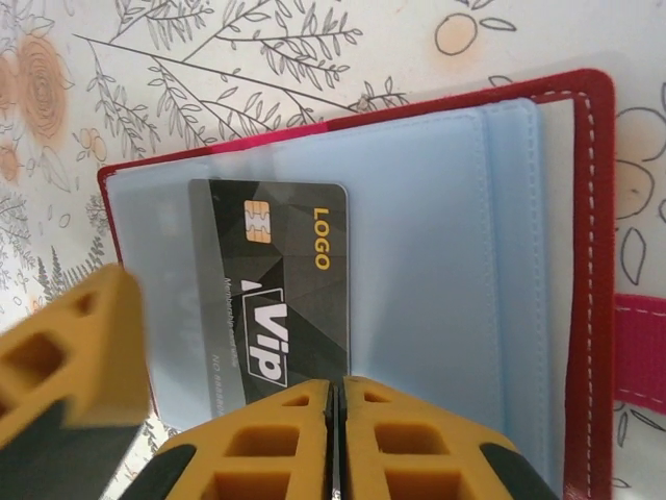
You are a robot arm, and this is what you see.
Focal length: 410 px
> Based on this wrist cam shot, is the grey credit card left of where the TCP is now? True or false?
True.
> How far must the end effector move forward until its tips are level with the grey credit card?
~2.7 cm.
